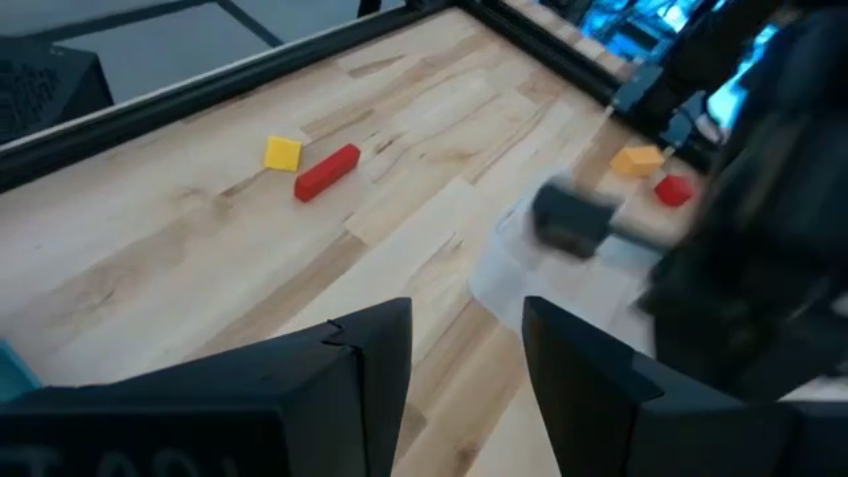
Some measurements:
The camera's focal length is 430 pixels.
| the red wedge block at (319, 178) distance along gripper axis (inches) | 11.6 |
| gripper advance to level with the yellow cube at (284, 147) (inches) | 12.7 |
| left or right the red wedge block at (319, 178) | left |
